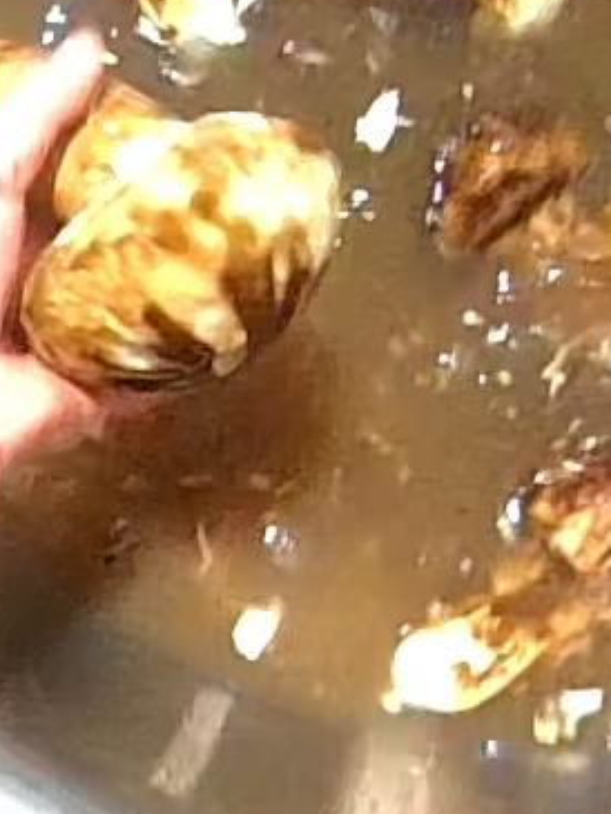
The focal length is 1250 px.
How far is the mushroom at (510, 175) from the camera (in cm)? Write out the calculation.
Endpoints: (438, 177), (582, 177)
True size ≈ 5.4 cm
Size in pixels = 582 − 438 = 144 px
Depth = focal length × true size / size in pixels = 1250 × 5.4 / 144 = 46.9 cm
